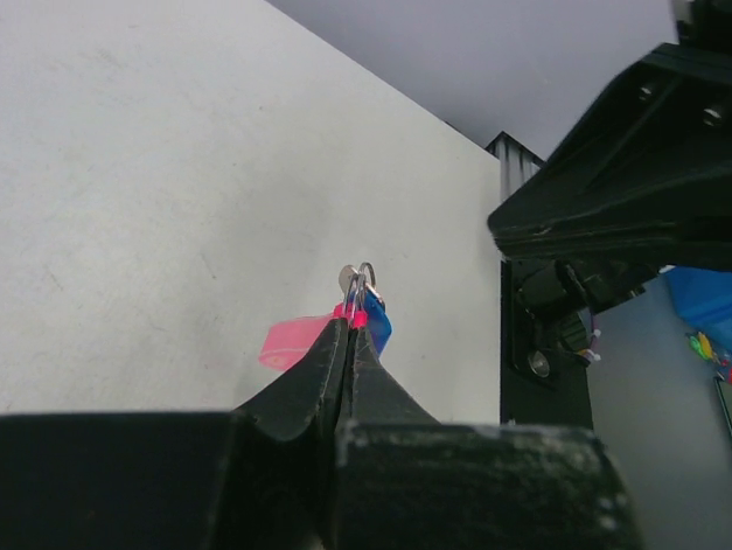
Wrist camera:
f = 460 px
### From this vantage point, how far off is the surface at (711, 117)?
Somewhere near 5.5 in.

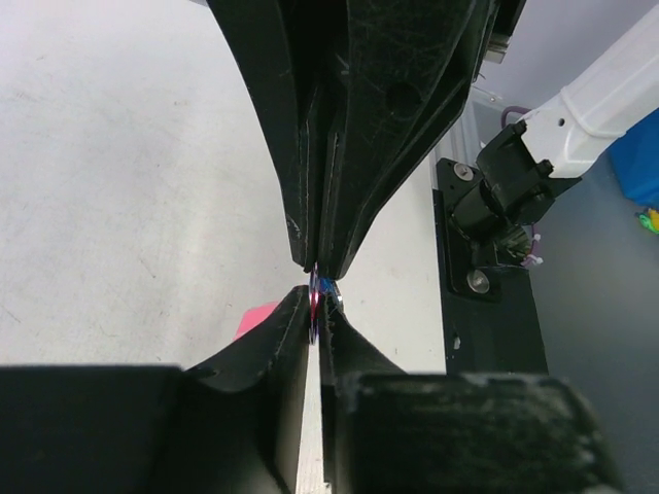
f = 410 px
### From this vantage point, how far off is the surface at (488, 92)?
Somewhere near 26.6 in.

